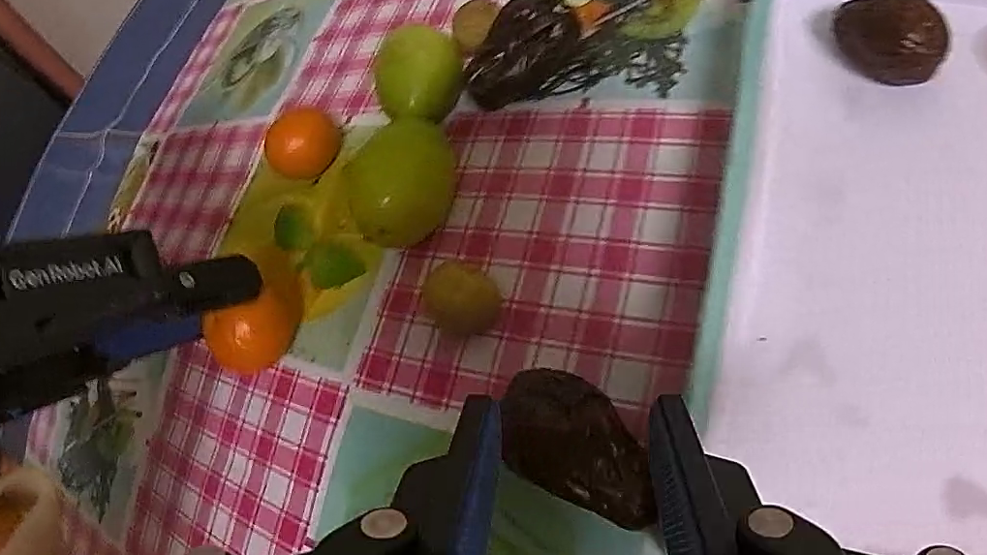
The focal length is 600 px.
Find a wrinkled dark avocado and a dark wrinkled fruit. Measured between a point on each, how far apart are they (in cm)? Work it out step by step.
Wrinkled dark avocado: at (535, 33), depth ≈ 20.9 cm
Dark wrinkled fruit: at (890, 33), depth ≈ 15.8 cm
Difference across the image ≈ 11.5 cm
Depth difference = 20.9 - 15.8 = 5.1 cm
Distance = sqrt(difference across the image^2 + depth difference^2) = sqrt(11.5^2 + 5.1^2) = 12.6 cm
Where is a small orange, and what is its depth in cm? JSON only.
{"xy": [304, 138], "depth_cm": 23.2}
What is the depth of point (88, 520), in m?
0.215
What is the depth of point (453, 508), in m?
0.081
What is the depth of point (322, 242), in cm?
23.3
